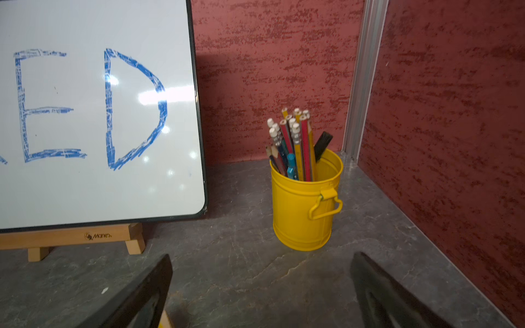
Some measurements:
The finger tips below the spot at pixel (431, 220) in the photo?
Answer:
yes
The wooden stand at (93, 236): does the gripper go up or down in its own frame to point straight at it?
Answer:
down
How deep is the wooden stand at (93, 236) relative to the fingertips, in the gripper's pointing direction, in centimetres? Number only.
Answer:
11.4
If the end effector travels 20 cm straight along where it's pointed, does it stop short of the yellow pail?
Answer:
no
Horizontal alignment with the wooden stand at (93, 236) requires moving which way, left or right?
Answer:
left
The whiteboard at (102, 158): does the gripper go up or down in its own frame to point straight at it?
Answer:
down
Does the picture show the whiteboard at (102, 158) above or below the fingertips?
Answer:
above
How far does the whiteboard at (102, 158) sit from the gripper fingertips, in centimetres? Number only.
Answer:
28.1
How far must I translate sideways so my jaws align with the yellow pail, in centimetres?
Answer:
right 5.3
